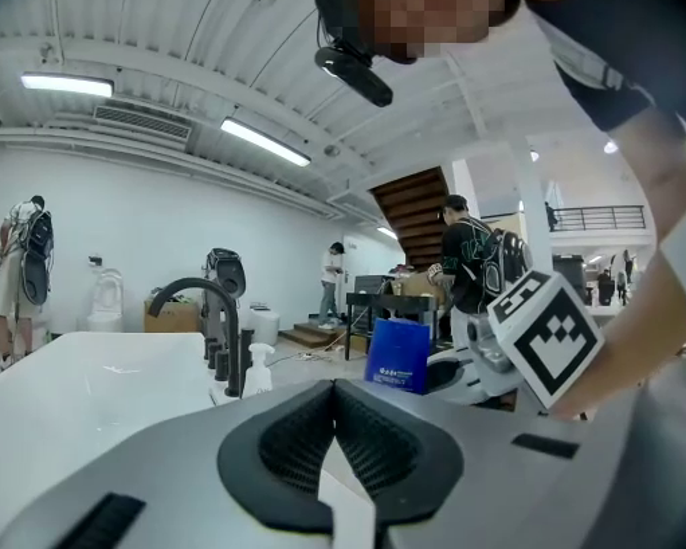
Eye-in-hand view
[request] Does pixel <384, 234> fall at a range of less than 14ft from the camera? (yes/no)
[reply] No.
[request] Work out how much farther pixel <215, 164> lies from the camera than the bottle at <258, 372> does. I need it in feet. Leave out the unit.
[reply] 6.3
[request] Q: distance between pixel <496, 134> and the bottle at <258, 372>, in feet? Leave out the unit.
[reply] 9.5
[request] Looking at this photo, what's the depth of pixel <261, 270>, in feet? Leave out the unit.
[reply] 10.3
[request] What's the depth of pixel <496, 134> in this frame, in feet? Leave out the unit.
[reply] 5.6
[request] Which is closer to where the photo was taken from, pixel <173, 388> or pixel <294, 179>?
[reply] pixel <173, 388>
